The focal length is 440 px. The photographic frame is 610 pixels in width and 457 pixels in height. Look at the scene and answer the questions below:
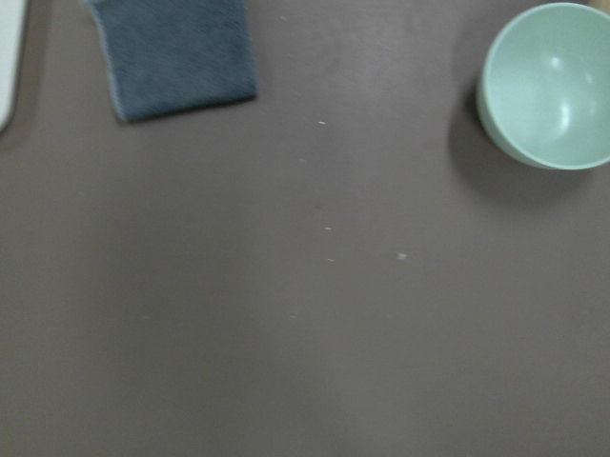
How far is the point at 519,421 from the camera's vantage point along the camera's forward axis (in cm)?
37.8

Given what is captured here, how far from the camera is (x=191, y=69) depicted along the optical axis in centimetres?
37.9

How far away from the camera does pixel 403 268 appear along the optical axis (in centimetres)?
38.4

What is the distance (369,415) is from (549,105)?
31.2 centimetres

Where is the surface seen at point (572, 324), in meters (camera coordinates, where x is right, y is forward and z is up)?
(0.233, 0.385, -0.085)

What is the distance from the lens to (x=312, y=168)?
1.269ft

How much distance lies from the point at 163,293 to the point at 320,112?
0.683ft

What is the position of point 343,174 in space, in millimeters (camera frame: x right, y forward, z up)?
(33, 387, 46)

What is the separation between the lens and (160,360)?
372 mm

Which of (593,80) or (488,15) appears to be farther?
(488,15)

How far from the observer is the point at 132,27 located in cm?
37.9

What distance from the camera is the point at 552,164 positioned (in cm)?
33.7

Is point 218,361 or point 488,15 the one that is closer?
point 218,361

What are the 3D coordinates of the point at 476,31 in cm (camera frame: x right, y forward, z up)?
(15.4, 39.8, 17.7)

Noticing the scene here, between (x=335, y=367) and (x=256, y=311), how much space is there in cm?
8.3

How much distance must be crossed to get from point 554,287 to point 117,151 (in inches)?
15.72

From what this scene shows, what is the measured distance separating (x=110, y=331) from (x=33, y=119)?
0.20m

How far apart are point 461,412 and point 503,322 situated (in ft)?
0.28

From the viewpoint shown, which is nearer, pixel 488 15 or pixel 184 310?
pixel 184 310

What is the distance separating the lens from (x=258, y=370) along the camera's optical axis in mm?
374

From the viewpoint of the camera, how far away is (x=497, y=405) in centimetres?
37.8
